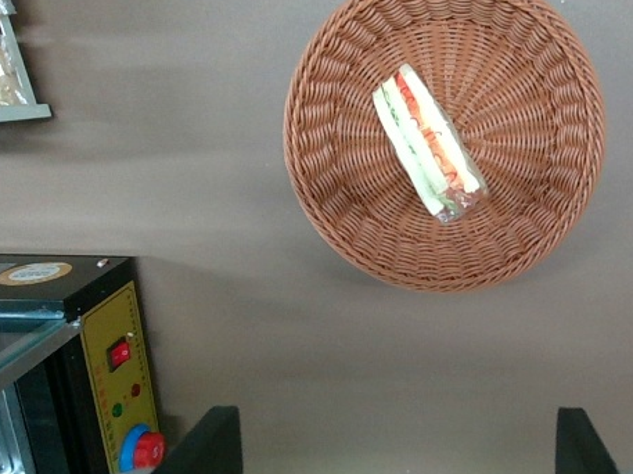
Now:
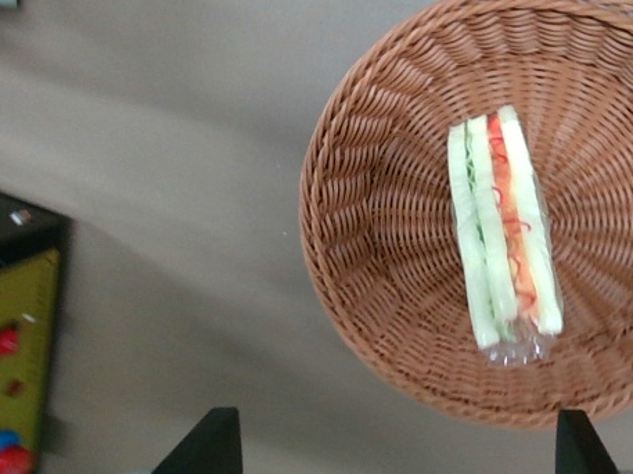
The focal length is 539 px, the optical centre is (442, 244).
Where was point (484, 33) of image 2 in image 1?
[370, 22]
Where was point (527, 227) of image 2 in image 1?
[439, 134]
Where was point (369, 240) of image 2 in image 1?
[347, 193]
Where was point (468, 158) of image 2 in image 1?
[390, 107]
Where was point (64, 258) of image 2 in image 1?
[138, 287]
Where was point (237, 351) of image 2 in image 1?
[283, 312]
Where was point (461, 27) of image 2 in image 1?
[354, 23]
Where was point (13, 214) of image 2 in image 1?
[98, 262]
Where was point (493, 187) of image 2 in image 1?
[411, 118]
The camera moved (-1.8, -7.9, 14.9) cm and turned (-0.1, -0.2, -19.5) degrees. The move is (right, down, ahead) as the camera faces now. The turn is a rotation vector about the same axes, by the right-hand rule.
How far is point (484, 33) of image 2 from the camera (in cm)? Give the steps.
In image 1: (370, 22)
Lens distortion: small
Without the rotation = (370, 22) rotated by (0.1, 0.2, 19.5) degrees = (450, 10)
Shift in x = 450 - 484 = -34 px
Pixels from centre = 450 - 442 = 8 px
Depth = (focal length * move right - pixels from centre * move ahead) / shift = (539 * (-1.8) - 8 * 14.9) / (-34) = (-970.2 - 119.2) / (-34) = -1089.4 / (-34) = 32.0 cm
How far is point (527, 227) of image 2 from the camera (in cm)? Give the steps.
In image 1: (439, 134)
Lens distortion: small
Without the rotation = (439, 134) rotated by (0.1, 0.2, 19.5) degrees = (478, 139)
Shift in y = 139 - 227 = -88 px
Pixels from centre = 139 - 244 = -105 px
Depth = (focal length * move down - pixels from centre * move ahead) / shift = (539 * (-7.9) - (-105) * 14.9) / (-88) = (-4258.1 - (-1564.5)) / (-88) = -2693.6 / (-88) = 30.6 cm
